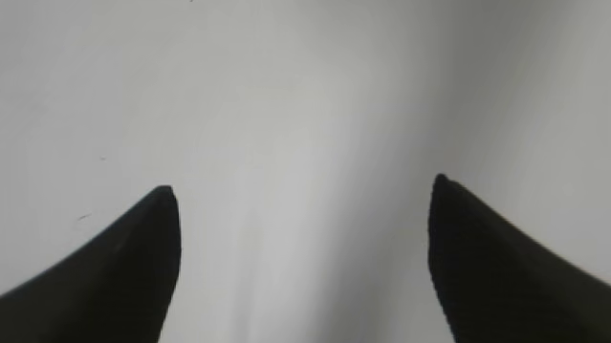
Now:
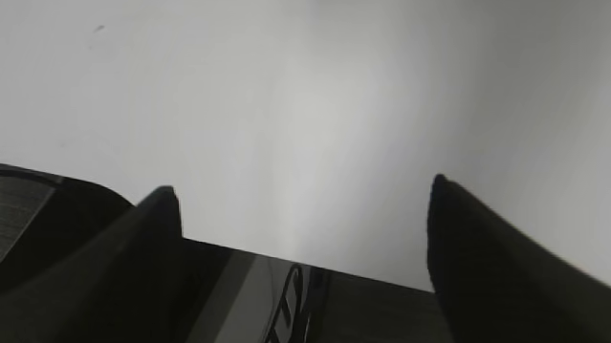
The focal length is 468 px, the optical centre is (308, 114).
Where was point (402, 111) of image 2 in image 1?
[331, 286]
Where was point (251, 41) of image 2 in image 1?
[213, 231]
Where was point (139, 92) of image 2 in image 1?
hidden
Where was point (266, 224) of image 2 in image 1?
out of view
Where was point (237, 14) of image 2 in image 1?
[202, 212]
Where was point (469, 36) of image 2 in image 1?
[378, 234]
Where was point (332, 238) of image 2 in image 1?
out of view
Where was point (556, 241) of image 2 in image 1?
out of view
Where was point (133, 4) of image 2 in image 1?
[119, 202]
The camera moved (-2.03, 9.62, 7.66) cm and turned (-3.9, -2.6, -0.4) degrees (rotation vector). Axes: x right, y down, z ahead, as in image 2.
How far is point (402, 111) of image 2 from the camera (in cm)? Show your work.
Same point in image 1: (331, 286)
Lens distortion: small
Without the rotation = (331, 286) rotated by (3.9, 2.6, 0.4) degrees = (351, 251)
Shift in y = 251 - 111 = 140 px
Pixels from centre = 251 - 114 = 137 px
Depth = (focal length × move down - pixels from centre × move ahead) / shift = (468 × 9.62 - 137 × 7.66) / 140 = (4502.16 - 1049.42) / 140 = 3452.74 / 140 = 24.7 cm
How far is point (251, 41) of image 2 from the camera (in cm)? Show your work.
Same point in image 1: (213, 231)
Lens distortion: small
Without the rotation = (213, 231) rotated by (3.9, 2.6, 0.4) degrees = (235, 196)
Shift in y = 196 - 41 = 155 px
Pixels from centre = 196 - 114 = 82 px
Depth = (focal length × move down - pixels from centre × move ahead) / shift = (468 × 9.62 - 82 × 7.66) / 155 = (4502.16 - 628.12) / 155 = 3874.04 / 155 = 25.0 cm
